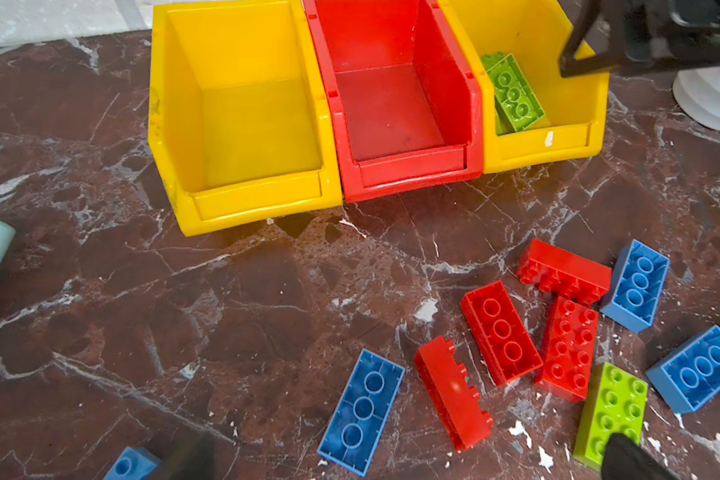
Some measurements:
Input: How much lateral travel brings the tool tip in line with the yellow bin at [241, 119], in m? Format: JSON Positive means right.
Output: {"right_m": -0.158}
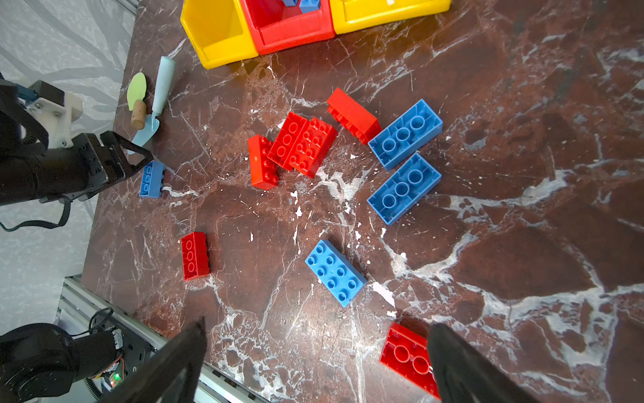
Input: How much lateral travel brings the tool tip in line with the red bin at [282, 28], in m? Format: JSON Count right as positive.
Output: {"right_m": -0.043}
